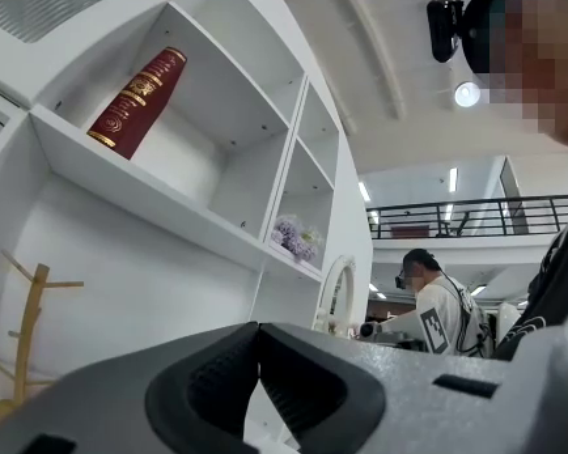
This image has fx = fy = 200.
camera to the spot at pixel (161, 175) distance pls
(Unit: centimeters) about 43.1cm
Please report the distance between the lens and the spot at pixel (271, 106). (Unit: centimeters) about 42.4cm
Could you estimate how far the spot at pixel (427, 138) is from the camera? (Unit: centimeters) about 401.9cm
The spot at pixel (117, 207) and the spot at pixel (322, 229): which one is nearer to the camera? the spot at pixel (117, 207)
